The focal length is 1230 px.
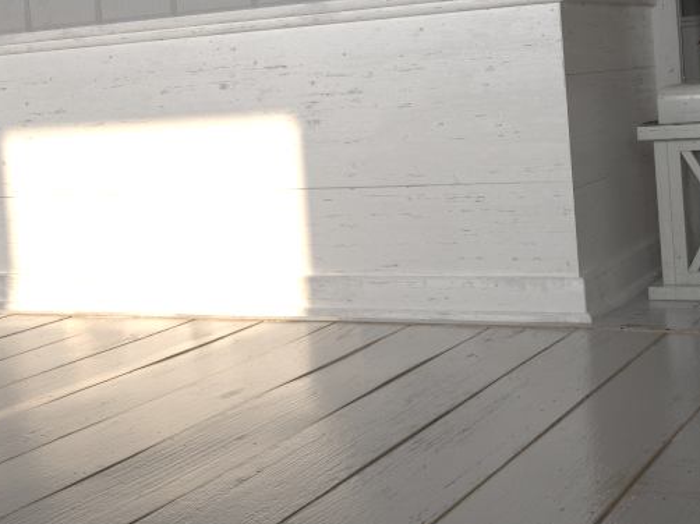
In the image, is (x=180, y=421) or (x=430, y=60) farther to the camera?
(x=430, y=60)

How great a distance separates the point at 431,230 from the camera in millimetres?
2258

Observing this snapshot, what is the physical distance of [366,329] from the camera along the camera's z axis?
88.2 inches

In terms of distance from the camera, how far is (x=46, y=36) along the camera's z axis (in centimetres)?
261

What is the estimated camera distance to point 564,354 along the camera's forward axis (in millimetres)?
1919

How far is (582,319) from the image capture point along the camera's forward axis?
2113 mm

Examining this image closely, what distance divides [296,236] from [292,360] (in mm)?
411

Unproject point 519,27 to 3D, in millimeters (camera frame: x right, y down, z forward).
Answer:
(294, -407, 2105)

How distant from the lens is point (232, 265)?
2.50m

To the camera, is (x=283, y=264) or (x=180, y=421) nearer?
(x=180, y=421)

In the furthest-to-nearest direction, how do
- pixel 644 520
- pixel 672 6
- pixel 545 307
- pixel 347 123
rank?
pixel 672 6
pixel 347 123
pixel 545 307
pixel 644 520

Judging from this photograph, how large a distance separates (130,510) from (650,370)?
77 centimetres

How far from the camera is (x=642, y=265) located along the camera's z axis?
2.40m

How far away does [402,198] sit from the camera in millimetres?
2278

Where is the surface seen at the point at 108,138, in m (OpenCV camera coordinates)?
(-0.50, -0.26, 2.60)

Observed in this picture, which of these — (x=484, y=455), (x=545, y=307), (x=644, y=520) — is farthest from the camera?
(x=545, y=307)

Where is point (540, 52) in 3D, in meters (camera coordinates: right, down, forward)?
(0.33, -0.36, 2.09)

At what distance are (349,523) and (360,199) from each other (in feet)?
3.58

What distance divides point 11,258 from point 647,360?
1.52 meters

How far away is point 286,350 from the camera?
2.13 metres

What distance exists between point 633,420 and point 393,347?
0.61 m

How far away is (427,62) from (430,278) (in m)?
0.39

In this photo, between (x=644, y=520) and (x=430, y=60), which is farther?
(x=430, y=60)
